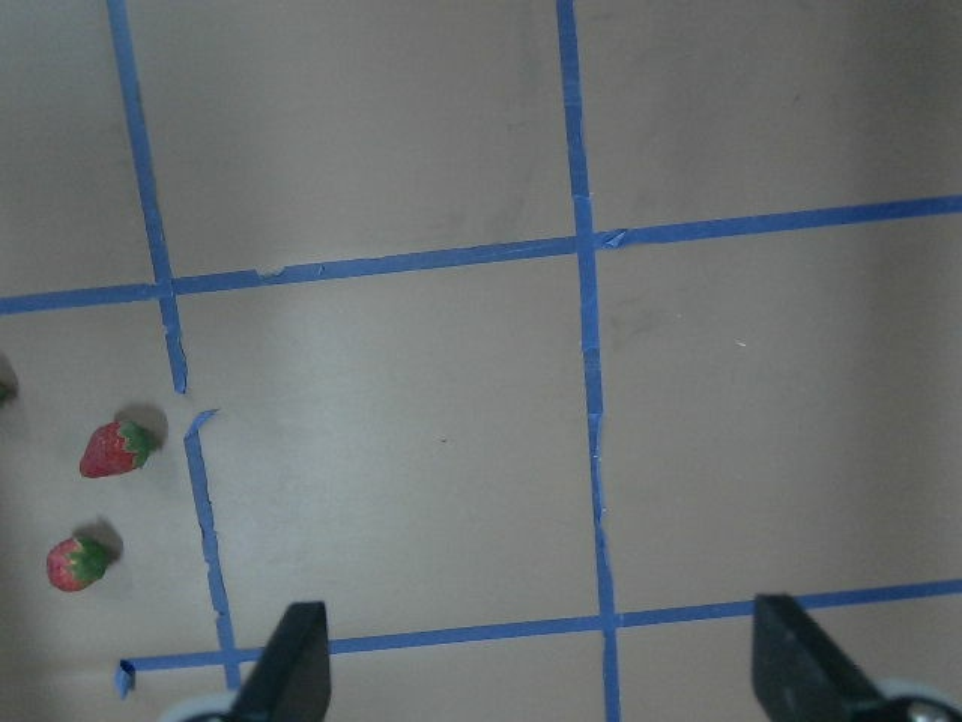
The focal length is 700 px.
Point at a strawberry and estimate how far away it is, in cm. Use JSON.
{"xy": [117, 450], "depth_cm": 39.5}
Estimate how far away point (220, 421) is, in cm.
42.1
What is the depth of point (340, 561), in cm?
44.0
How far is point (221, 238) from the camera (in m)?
0.398
